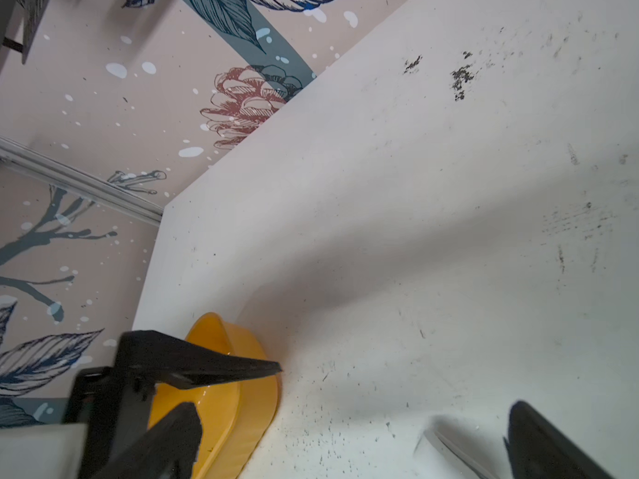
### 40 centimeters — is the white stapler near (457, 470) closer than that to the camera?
Yes

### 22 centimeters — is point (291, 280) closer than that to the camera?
No

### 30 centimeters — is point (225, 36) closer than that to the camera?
No

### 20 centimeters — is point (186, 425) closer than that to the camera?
Yes

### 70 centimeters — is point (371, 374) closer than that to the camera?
Yes

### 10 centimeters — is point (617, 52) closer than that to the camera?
No

